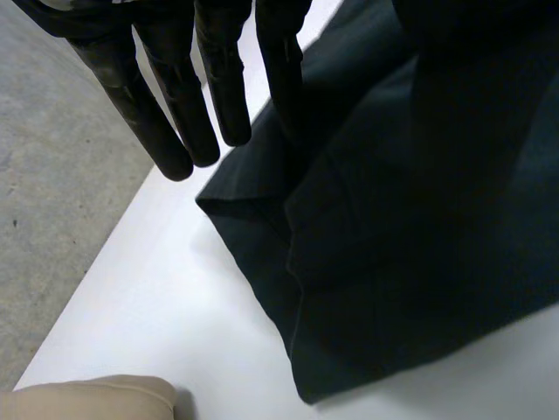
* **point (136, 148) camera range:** 493 mm
